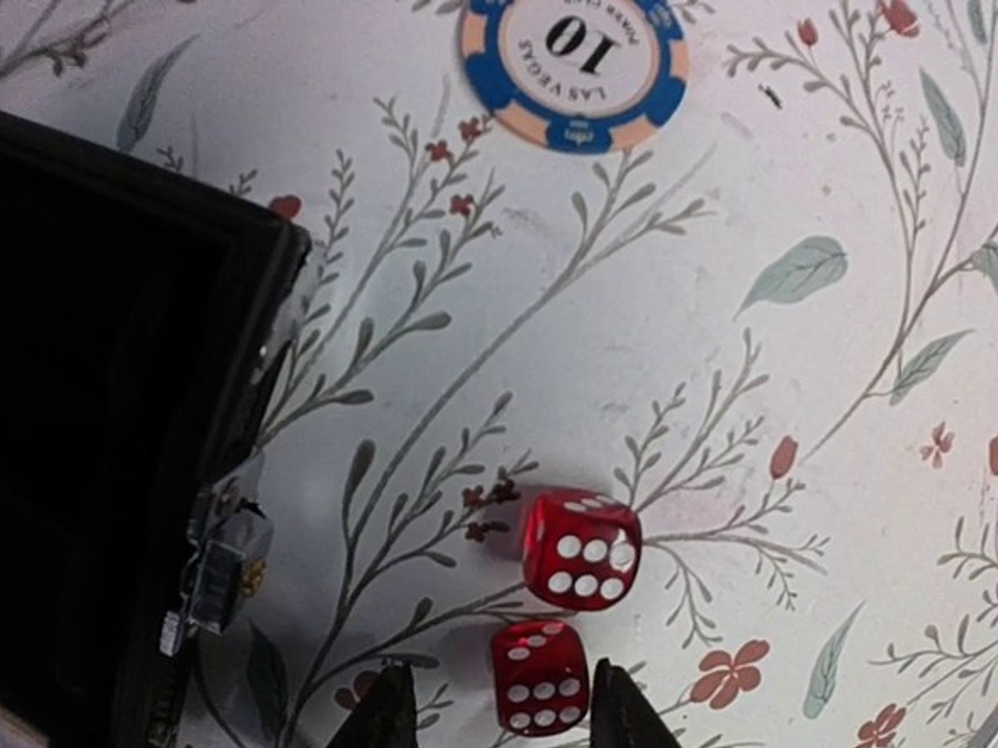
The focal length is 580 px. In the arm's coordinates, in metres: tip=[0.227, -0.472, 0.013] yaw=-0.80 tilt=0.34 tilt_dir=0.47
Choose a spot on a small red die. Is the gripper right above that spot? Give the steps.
Small red die: pixel (538, 660)
Spot straight below the gripper: (504, 690)
Offset right in the image ~ 0.006 m
Offset up in the image ~ 0.009 m
Image right, in the arm's axes = (cos(yaw), sin(yaw)) = (cos(-0.80), sin(-0.80)) = (0.697, -0.717)
Image up, in the arm's axes = (-sin(yaw), cos(yaw)) = (0.717, 0.697)
Move = offset right * image right + offset up * image up = 0.006 * (0.697, -0.717) + 0.009 * (0.717, 0.697) = (0.011, 0.002) m
New position = tip + move = (0.227, -0.472) + (0.011, 0.002) = (0.238, -0.470) m
Distance to move = sqrt(0.011**2 + 0.002**2) = 0.011 m
Lined up (within 0.02 m)? 0.011 < 0.02, so yes
